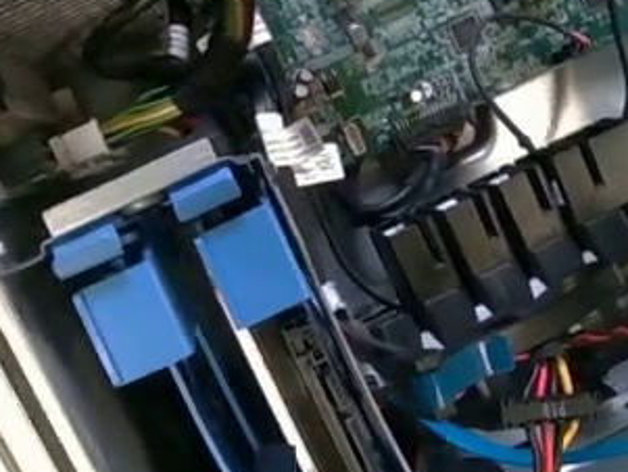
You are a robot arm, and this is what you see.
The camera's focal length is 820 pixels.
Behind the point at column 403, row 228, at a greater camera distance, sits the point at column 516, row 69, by 76 mm.
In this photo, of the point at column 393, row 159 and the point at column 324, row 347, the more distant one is the point at column 393, row 159.
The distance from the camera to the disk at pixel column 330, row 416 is 219 mm.
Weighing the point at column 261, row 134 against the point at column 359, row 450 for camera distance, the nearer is the point at column 359, row 450.
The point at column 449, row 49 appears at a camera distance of 350 mm.
